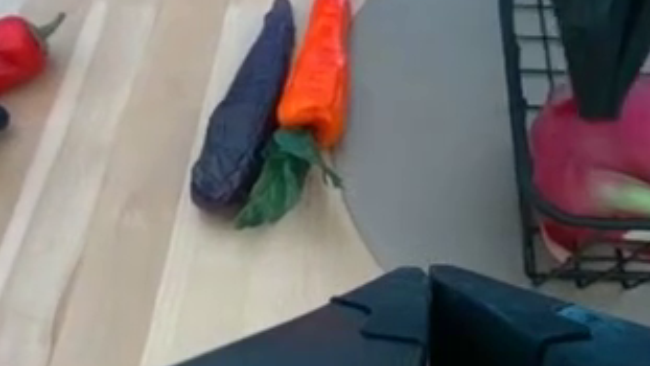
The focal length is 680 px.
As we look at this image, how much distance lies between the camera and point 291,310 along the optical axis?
36.4cm

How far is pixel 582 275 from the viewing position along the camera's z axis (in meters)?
0.353

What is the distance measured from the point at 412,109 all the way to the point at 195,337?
0.187 metres

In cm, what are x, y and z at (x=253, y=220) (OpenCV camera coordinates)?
(-3.9, 2.1, 37.8)

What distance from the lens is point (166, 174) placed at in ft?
1.333

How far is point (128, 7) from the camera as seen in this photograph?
0.469 m

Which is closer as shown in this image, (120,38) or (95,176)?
(95,176)

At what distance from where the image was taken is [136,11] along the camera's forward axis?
1.533 ft

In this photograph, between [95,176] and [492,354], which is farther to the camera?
[95,176]

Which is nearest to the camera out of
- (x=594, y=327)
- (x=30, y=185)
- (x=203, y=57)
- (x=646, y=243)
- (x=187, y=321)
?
(x=594, y=327)

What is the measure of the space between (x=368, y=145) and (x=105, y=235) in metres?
0.160

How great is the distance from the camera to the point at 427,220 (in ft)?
1.266

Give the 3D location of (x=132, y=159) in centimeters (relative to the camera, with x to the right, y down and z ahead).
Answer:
(-11.4, -1.4, 41.2)

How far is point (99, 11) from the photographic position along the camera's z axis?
46.8 centimetres

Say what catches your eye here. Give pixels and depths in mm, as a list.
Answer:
- grey round mat (402,72): 437 mm
- carrot (314,47): 411 mm

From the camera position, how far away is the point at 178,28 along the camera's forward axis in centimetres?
45.9

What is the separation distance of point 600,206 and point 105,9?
0.347 m
